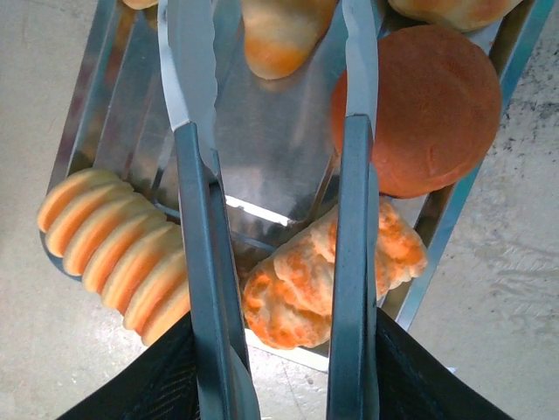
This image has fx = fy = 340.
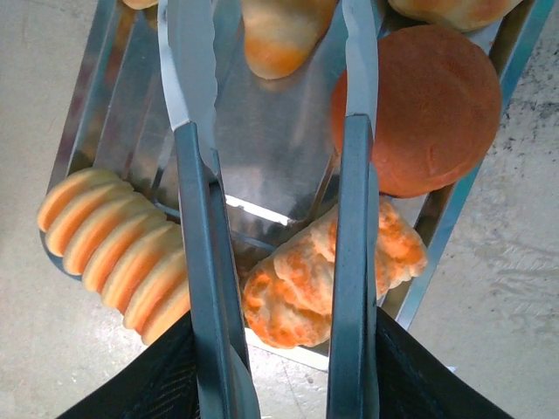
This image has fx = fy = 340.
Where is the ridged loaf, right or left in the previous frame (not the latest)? Left
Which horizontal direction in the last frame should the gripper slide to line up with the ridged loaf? Left
